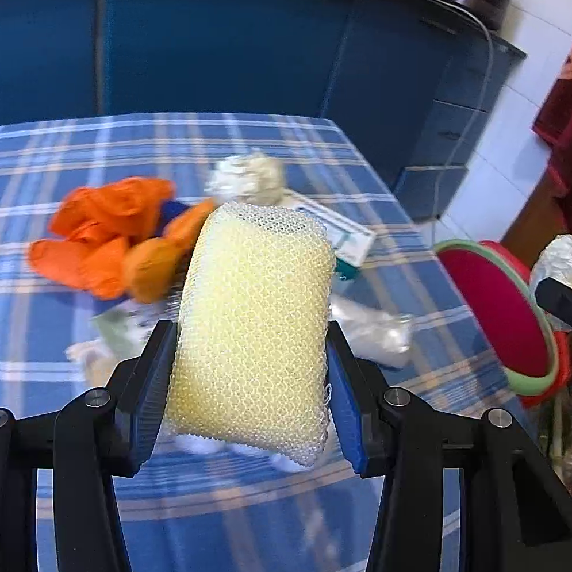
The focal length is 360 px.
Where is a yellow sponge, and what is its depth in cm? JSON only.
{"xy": [247, 380], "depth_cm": 9.7}
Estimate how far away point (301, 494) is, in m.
0.152
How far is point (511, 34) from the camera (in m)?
0.826
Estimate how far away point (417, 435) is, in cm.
5.9
